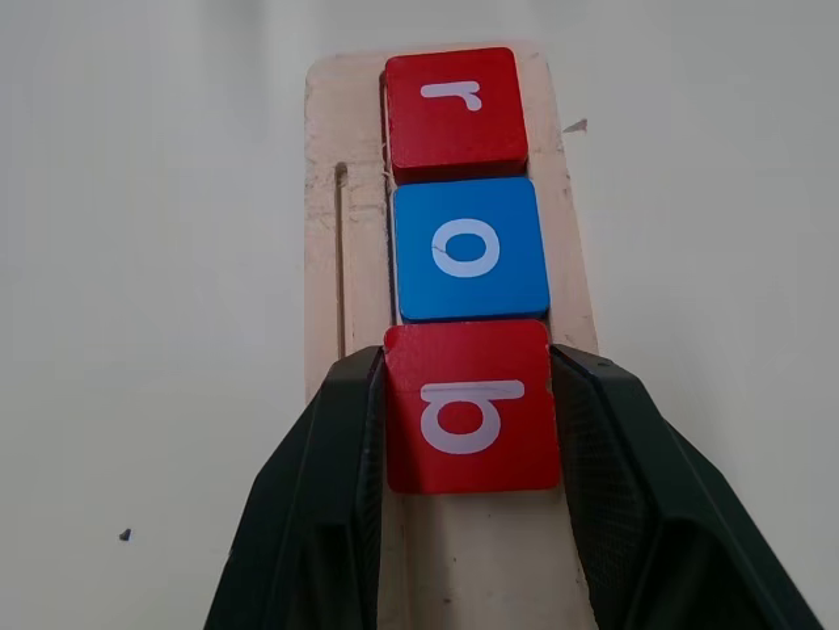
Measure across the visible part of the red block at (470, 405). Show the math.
Physical size ≈ 3.2 cm
Opposite edges: (467, 322), (474, 491)
Apparent size = √((474 − 467)² + (491 − 322)²) = 169 px
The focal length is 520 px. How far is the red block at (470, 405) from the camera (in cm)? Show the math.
Distance = focal length × physical size ÷ apparent size = 520 × 3.2 ÷ 169 = 9.8 cm
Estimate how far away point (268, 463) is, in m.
0.065
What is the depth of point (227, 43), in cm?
13.8
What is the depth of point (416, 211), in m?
0.114
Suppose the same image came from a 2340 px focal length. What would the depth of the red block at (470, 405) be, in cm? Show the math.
Distance = focal length × physical size ÷ apparent size = 2340 × 3.2 ÷ 169 = 44.3 cm
